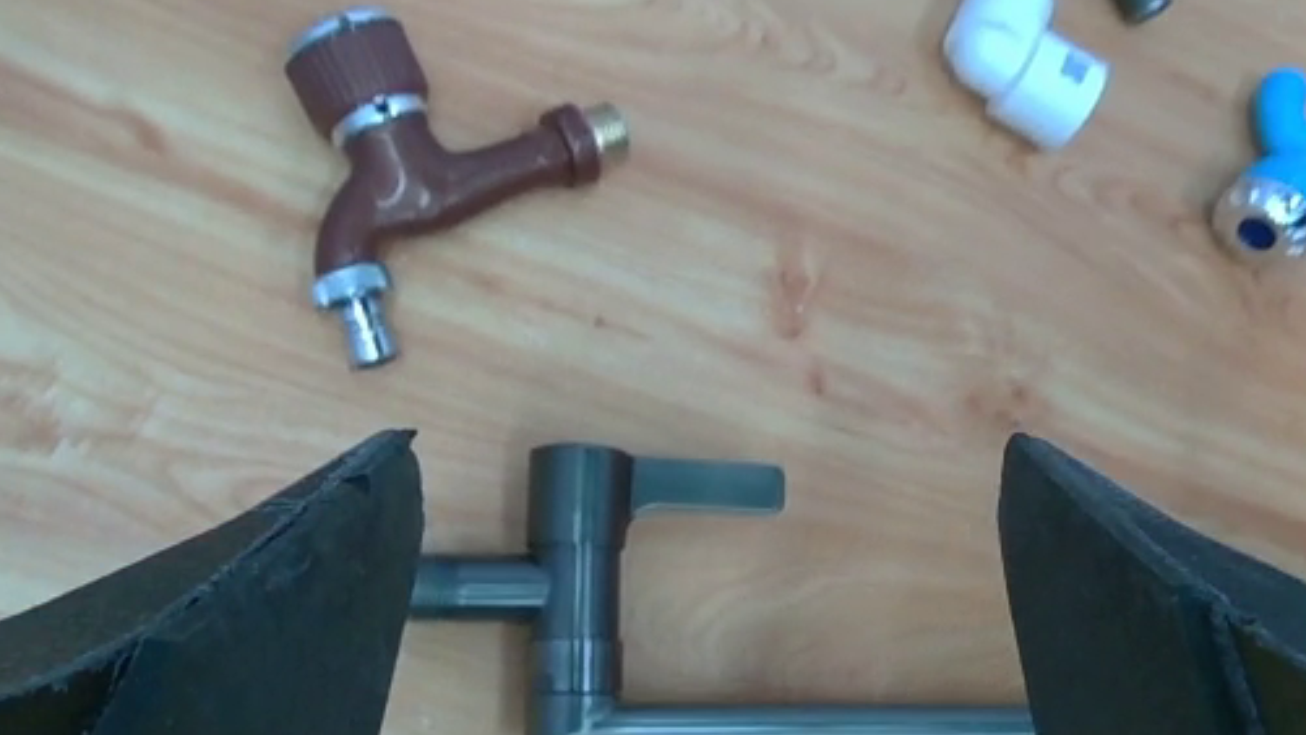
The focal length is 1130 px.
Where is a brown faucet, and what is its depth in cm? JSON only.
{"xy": [418, 188], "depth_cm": 33.8}
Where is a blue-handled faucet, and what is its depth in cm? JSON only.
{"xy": [1302, 194], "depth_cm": 42.4}
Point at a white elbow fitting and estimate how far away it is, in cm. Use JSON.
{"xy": [1041, 79], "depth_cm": 40.9}
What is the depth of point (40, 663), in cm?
7.3
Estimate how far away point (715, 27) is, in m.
0.413
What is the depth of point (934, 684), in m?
0.365
